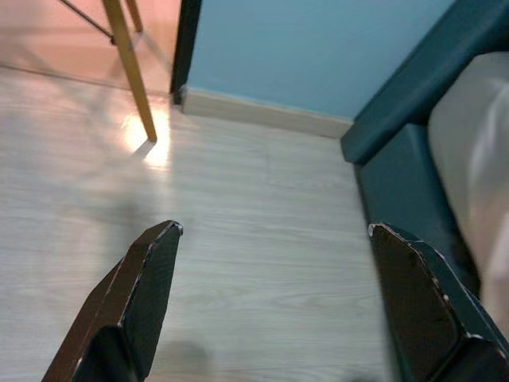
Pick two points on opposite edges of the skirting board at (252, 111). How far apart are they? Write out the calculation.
Actual size ≈ 47.1 cm
Edge pixels: (183, 100), (348, 127)
Size in the image = sqrt((348 - 183)^2 + (127 - 100)^2) = 167 px
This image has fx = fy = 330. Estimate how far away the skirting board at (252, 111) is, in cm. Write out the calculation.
Depth = focal length * actual size / size in the image = 330 * 47.1 / 167 = 93.1 cm
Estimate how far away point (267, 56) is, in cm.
73.9
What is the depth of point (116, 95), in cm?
84.2
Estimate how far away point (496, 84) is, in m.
0.531
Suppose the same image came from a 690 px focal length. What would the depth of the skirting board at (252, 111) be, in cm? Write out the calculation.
Depth = focal length * actual size / size in the image = 690 * 47.1 / 167 = 194.6 cm
